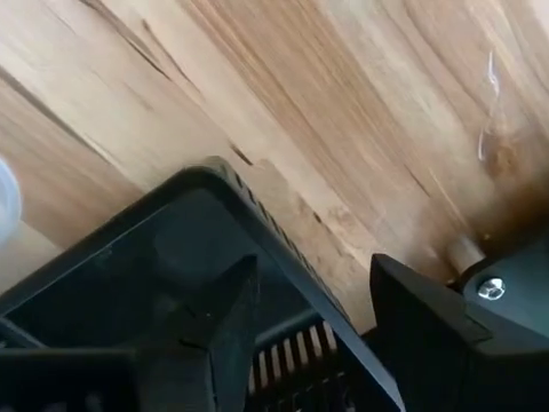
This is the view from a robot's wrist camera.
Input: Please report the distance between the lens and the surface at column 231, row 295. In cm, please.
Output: Roughly 7.6 centimeters from the viewpoint.
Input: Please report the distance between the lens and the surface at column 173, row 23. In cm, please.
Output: Roughly 11.3 centimeters from the viewpoint.
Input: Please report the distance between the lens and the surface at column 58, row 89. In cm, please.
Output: Roughly 12.1 centimeters from the viewpoint.
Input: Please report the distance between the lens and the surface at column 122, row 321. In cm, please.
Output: Roughly 17.0 centimeters from the viewpoint.
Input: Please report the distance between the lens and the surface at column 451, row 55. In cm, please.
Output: Roughly 12.1 centimeters from the viewpoint.
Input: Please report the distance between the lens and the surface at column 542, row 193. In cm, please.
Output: Roughly 14.9 centimeters from the viewpoint.
